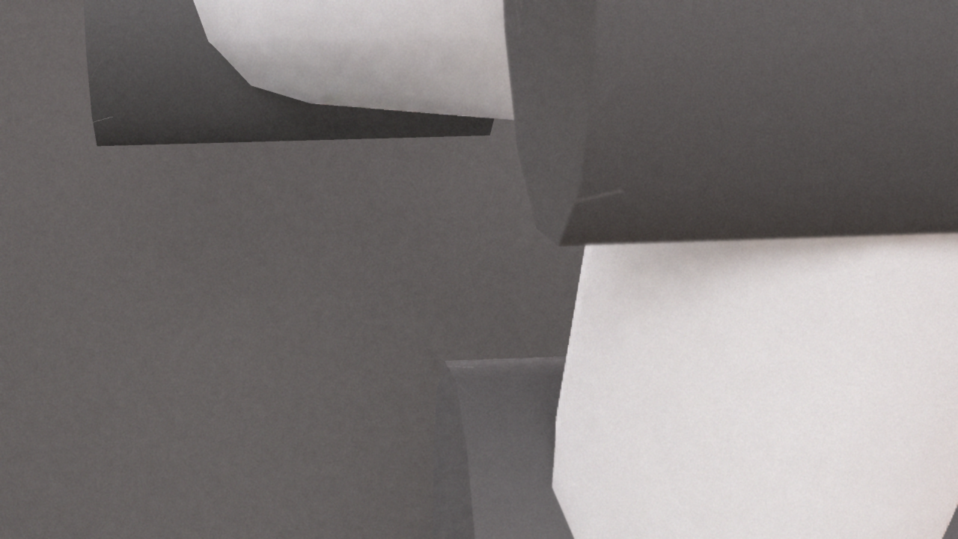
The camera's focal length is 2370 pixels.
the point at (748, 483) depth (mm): 318
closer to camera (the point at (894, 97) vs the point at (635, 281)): point at (894, 97)
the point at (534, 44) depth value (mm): 274
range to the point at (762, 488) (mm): 318
